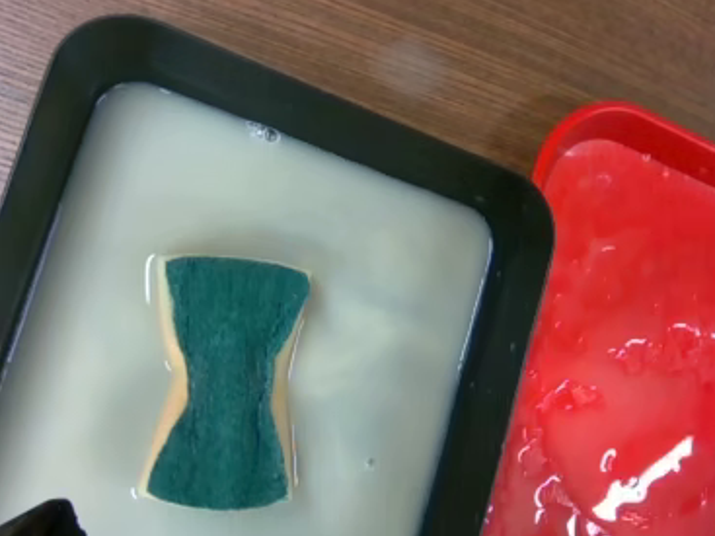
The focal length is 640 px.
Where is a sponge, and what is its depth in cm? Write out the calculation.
Location: (230, 406)
Edges: (218, 510), (229, 259)
Apparent span = sqrt((229 - 218)**2 + (510 - 259)**2) = 251 px
Physical span ~ 8.7 cm
Depth = focal length * physical span / apparent span = 640 * 8.7 / 251 = 22.2 cm
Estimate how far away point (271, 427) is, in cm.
22.6
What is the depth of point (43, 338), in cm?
22.6
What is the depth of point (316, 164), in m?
0.259
